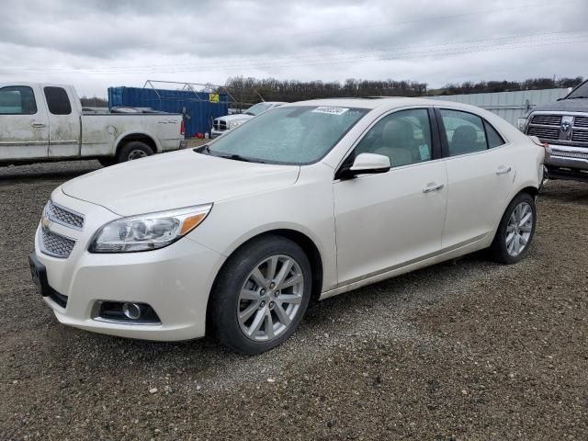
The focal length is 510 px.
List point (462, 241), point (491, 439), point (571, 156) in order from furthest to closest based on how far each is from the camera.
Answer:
point (571, 156) > point (462, 241) > point (491, 439)

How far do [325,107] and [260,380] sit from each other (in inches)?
88.4

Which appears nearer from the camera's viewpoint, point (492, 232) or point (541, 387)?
point (541, 387)

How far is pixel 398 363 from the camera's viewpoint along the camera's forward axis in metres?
3.16

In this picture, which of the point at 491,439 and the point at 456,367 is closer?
the point at 491,439

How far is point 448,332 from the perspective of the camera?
3596 mm

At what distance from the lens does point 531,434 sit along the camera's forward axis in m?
2.55

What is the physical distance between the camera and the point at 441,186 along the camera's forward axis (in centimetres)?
403

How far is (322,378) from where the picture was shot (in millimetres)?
2988

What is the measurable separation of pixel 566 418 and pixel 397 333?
45.8 inches

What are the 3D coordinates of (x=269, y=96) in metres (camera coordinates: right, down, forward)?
(-1.43, -7.26, 29.84)

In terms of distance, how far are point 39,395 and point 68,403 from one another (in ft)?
0.67

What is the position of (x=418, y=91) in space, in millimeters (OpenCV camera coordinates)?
(5841, -6056, 23844)

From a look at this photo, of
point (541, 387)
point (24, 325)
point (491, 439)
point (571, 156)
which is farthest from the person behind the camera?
point (571, 156)

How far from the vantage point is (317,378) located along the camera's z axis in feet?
9.80

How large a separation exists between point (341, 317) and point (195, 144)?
51.2 feet

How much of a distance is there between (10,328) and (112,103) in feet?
74.4

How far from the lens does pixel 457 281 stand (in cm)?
460

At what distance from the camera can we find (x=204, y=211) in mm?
2850

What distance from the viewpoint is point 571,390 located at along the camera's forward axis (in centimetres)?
292

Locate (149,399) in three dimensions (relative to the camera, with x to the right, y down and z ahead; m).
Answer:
(-0.79, 0.97, 2.76)

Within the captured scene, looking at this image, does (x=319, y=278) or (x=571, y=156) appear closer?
(x=319, y=278)

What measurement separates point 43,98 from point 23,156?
113 cm
